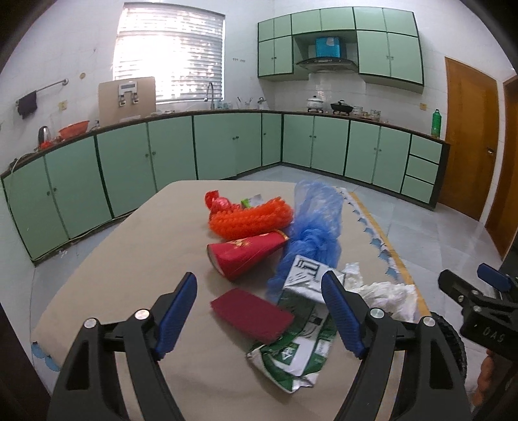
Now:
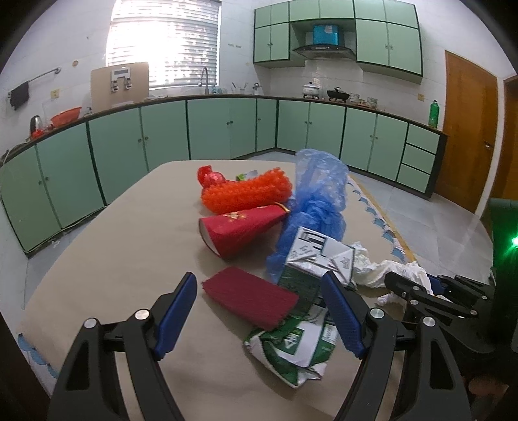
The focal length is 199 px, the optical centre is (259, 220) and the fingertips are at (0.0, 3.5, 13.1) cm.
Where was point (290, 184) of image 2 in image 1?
[291, 210]
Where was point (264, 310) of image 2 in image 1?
[264, 326]
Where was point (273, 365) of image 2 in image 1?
[270, 373]
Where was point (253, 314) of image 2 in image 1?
[254, 330]
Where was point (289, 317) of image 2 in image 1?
[286, 333]
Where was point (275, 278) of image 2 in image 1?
[275, 299]
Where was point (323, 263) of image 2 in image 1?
[316, 287]
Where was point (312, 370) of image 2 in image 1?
[305, 378]
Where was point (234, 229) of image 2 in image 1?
[238, 255]
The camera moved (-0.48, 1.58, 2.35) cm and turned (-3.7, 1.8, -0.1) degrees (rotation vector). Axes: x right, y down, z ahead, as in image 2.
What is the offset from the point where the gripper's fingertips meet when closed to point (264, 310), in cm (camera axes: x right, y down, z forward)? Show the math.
Match in image 1: (264, 326)
Lens distortion: too large to triangulate
Estimated depth ≈ 13.7 cm
Right of the camera ≈ 0.4 cm
Down from the camera ≈ 6.7 cm
From the fingertips = (right, down, depth) − fingertips = (0.4, 6.7, 13.7) − (0.0, 3.5, 13.1) = (0.4, 3.2, 0.6) cm
Between the fingers? no
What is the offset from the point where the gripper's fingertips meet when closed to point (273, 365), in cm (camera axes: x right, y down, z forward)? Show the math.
Match in image 1: (270, 373)
Lens distortion: too large to triangulate
Estimated depth ≈ 11.4 cm
Right of the camera ≈ 1.0 cm
Down from the camera ≈ 10.3 cm
From the fingertips = (right, down, depth) − fingertips = (1.0, 10.3, 11.4) − (0.0, 3.5, 13.1) = (1.0, 6.8, -1.7) cm
Between the fingers? no
